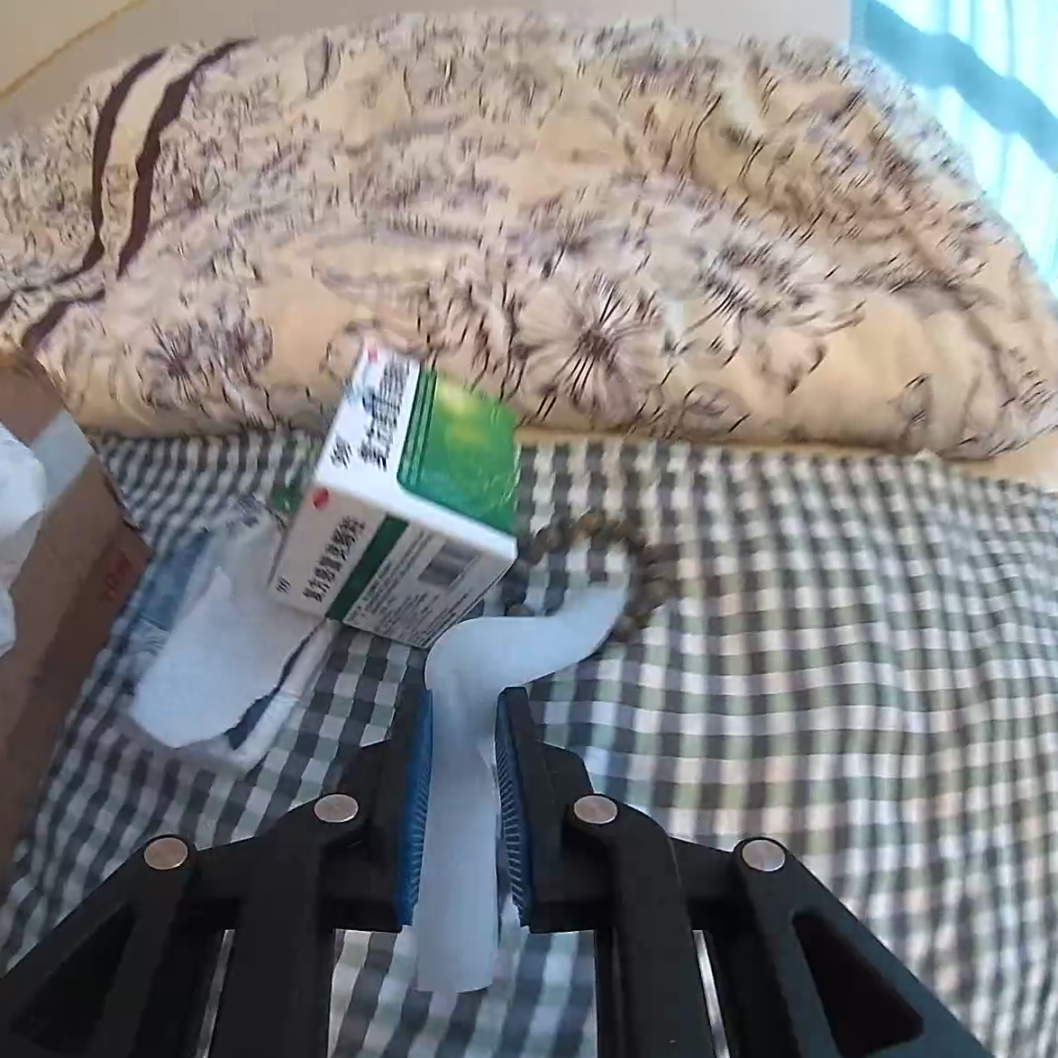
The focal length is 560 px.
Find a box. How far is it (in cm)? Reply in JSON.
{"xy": [400, 533], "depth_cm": 18.8}
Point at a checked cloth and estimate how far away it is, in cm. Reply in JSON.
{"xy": [876, 675], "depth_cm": 18.9}
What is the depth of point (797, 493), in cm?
25.5
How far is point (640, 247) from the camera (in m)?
0.286
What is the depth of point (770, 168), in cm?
28.1
